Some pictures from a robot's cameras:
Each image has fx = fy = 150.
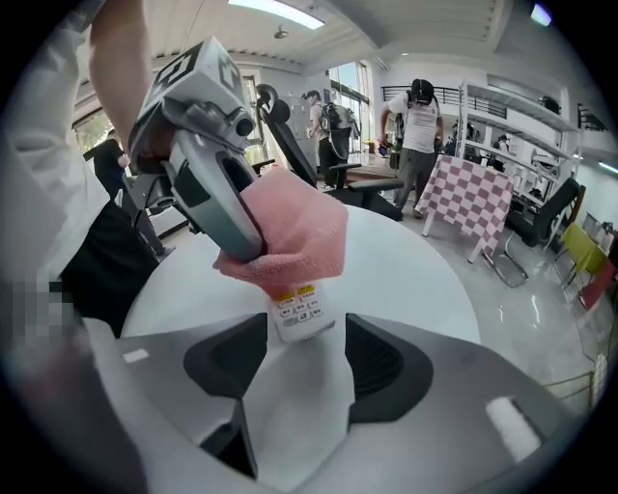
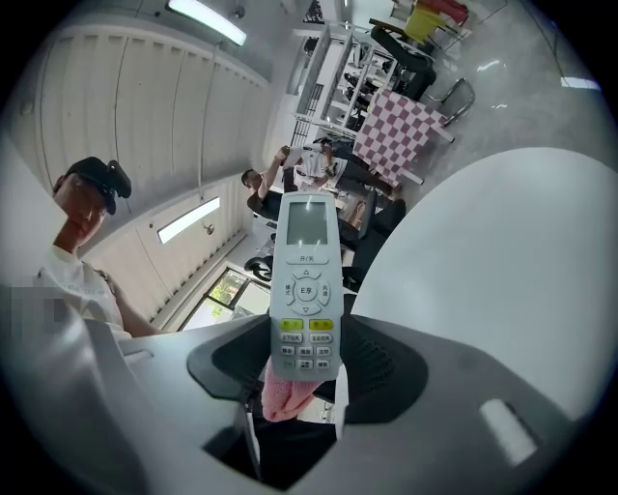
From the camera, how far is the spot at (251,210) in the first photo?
About 111 mm
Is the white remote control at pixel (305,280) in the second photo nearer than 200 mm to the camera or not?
Yes
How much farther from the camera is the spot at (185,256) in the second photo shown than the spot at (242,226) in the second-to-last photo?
2230 mm
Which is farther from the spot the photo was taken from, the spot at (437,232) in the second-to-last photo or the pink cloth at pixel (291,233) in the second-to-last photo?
The spot at (437,232) in the second-to-last photo
